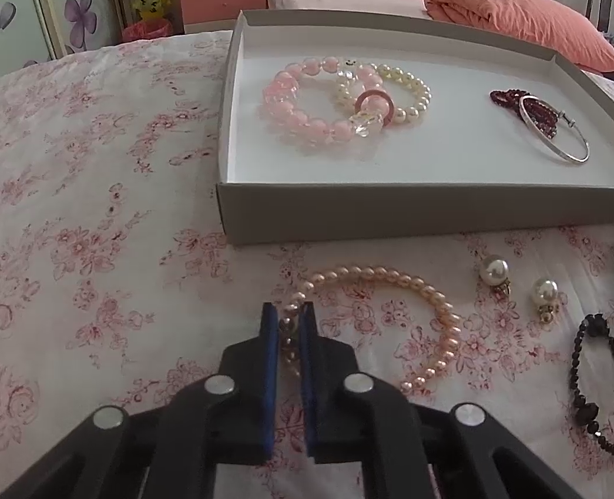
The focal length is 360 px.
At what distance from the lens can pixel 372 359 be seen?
0.124m

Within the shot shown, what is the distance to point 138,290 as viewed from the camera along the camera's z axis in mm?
133

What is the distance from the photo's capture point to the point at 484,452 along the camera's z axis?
0.053 m

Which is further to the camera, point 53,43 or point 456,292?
point 53,43

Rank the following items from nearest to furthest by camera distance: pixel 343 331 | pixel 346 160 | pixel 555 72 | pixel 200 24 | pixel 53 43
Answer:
pixel 343 331 < pixel 346 160 < pixel 555 72 < pixel 53 43 < pixel 200 24

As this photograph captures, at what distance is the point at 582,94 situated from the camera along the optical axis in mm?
250

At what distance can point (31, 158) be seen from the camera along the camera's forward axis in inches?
6.95

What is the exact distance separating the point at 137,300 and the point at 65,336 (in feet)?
0.116

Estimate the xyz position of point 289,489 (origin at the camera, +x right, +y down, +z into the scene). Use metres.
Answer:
(-0.004, 0.076, 0.096)

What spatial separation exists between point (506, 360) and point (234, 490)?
0.110m

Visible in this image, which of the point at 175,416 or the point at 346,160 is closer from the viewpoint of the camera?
the point at 175,416

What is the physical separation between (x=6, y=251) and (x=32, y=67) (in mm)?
273

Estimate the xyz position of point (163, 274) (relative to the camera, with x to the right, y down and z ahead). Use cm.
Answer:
(-5.8, 1.1, 13.8)

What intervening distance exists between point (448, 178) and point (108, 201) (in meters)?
0.176

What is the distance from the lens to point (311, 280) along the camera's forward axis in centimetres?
14.1

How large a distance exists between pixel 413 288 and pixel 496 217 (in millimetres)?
54

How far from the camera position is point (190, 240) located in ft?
0.490

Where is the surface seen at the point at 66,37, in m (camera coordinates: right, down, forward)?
(-0.976, -0.852, 1.040)

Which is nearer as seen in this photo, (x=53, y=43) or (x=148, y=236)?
(x=148, y=236)

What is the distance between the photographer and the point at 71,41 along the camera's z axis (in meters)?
1.089

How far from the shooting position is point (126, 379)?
0.112 meters

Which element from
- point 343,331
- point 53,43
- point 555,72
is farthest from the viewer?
point 53,43

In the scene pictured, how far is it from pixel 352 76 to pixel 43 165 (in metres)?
0.204
